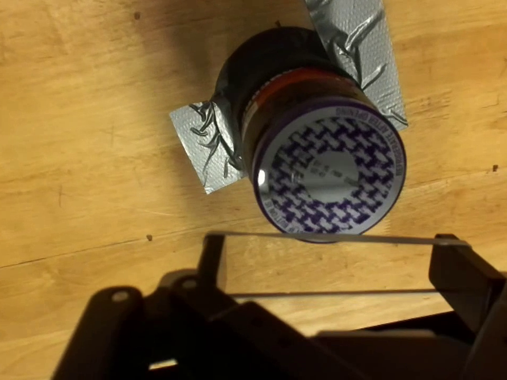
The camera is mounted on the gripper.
Determine the physical width of the lid @ (329, 162). [centimetres] A rough figure will do. Spell it out.
seven centimetres
Need depth of the lid @ (329, 162) from the camera. [centimetres] A rough figure will do. Spell it out.
sixteen centimetres
